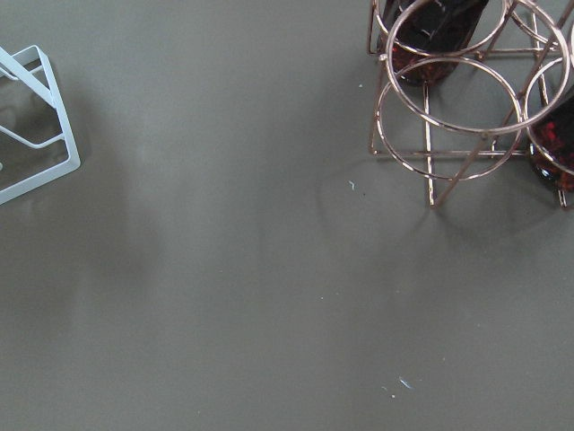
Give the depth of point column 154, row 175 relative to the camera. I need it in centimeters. 34.0 centimeters.
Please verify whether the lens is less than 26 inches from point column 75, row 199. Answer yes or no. Yes.
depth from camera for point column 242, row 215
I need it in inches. 12.6 inches.
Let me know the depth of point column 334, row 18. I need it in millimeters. 362 millimeters.
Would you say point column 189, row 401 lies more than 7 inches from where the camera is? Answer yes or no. Yes.
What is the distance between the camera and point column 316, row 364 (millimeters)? 284 millimeters.
